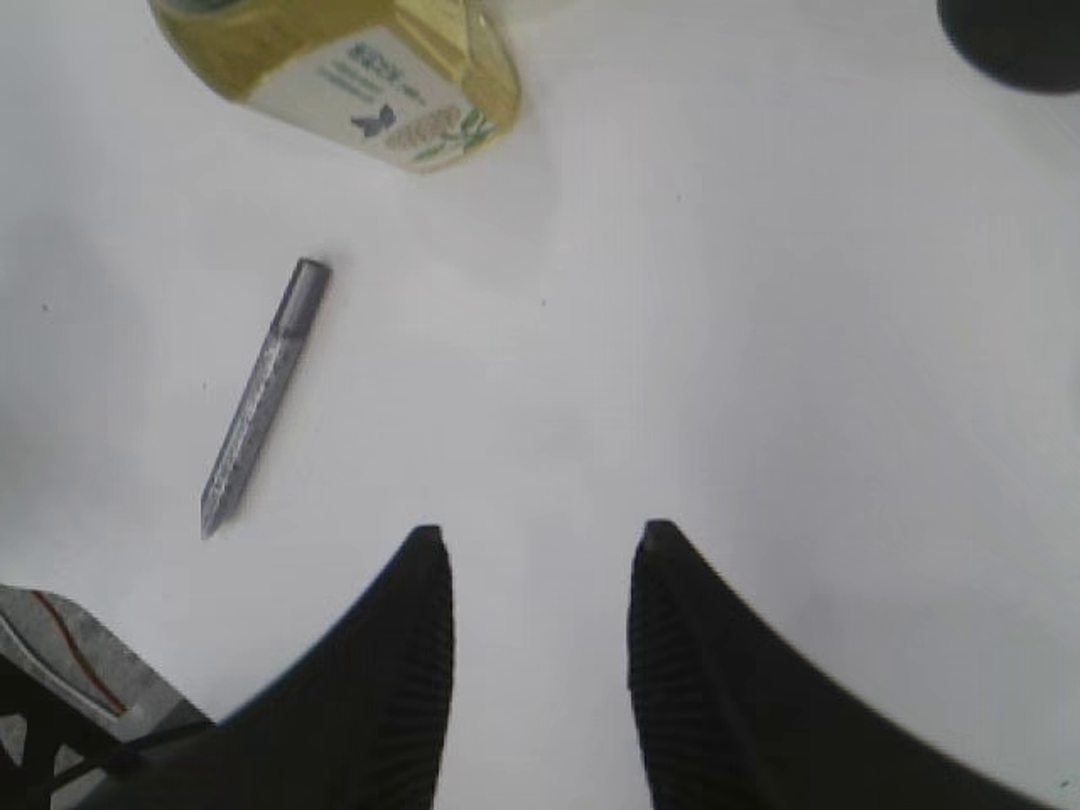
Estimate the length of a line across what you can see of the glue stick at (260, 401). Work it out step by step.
Real size ≈ 12.9 cm
Edge pixels: (206, 536), (318, 260)
Apparent size = √((318 - 206)² + (536 - 260)²) = 298 px
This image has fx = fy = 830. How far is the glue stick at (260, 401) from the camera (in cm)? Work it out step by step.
Depth = focal length × real size / apparent size = 830 × 12.9 / 298 = 35.9 cm
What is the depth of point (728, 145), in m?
0.302
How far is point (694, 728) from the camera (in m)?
0.081
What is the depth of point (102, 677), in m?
0.408
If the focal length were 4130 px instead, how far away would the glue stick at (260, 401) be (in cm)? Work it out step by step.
Depth = focal length × real size / apparent size = 4130 × 12.9 / 298 = 178.8 cm
